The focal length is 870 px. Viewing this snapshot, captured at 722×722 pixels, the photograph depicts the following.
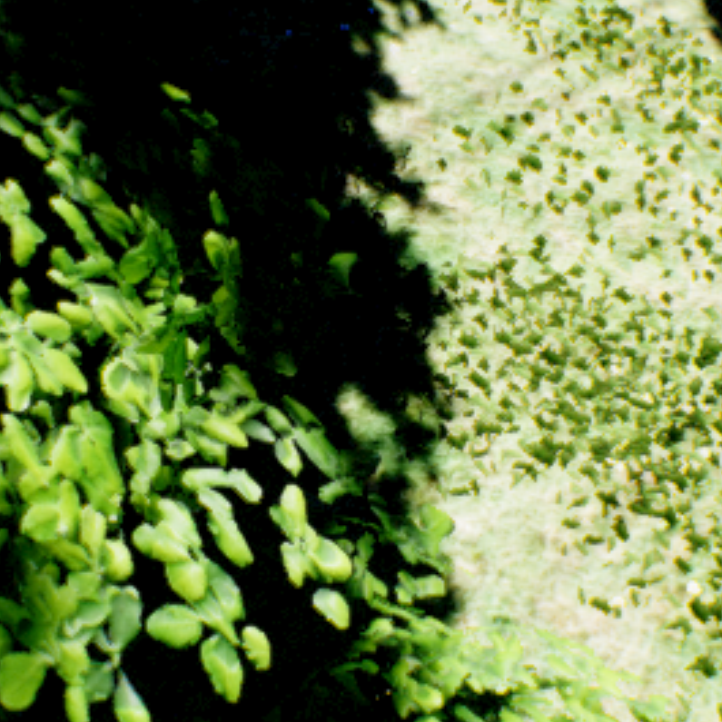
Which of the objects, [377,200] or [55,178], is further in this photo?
[377,200]

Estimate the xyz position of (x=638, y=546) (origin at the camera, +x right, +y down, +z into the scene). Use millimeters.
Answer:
(1441, 974, 4702)

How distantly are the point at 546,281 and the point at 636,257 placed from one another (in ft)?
2.66

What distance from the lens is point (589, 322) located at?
18.3ft

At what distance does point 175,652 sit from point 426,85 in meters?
5.58

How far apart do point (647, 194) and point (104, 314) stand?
227 inches

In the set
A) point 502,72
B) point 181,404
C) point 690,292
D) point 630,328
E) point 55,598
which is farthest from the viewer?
point 502,72

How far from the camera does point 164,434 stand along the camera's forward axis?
1471 millimetres

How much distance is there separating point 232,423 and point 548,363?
3984mm

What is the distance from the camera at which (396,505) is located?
14.5 ft

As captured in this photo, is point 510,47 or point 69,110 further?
point 510,47

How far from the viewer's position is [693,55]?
7.84 meters

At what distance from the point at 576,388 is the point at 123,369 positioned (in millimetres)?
4004

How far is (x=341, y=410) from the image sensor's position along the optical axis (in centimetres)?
465

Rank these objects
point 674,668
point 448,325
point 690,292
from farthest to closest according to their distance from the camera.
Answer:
point 690,292
point 448,325
point 674,668

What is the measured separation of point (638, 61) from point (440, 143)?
99.2 inches

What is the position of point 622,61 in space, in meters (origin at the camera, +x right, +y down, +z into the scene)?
(2.16, -2.51, 7.49)

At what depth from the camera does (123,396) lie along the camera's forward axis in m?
1.44

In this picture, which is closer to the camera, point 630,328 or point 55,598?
point 55,598

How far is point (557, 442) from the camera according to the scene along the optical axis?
4914mm

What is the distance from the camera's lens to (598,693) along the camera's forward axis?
79.5 inches

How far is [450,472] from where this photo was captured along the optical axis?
15.1 feet

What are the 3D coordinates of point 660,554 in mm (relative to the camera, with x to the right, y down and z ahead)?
(1540, 1007, 4662)
